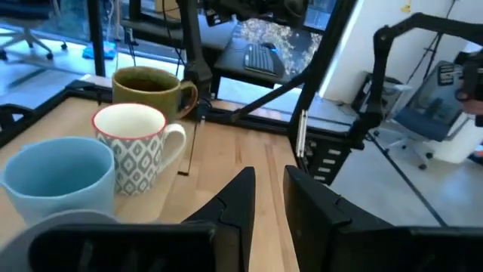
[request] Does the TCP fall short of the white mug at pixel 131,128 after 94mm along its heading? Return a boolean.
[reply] true
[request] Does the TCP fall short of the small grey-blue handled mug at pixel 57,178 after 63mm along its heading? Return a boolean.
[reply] true
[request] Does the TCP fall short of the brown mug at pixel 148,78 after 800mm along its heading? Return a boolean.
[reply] false
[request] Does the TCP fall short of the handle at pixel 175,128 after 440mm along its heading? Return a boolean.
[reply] false
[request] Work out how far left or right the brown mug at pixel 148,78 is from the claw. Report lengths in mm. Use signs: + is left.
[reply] +178
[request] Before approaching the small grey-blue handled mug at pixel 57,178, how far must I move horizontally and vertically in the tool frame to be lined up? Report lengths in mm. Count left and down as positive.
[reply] +219, +80
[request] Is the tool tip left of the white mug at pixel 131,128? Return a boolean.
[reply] false
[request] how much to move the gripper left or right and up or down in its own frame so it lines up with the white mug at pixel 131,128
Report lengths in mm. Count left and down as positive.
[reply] +150, +36
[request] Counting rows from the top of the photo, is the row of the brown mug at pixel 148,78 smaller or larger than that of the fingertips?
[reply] smaller
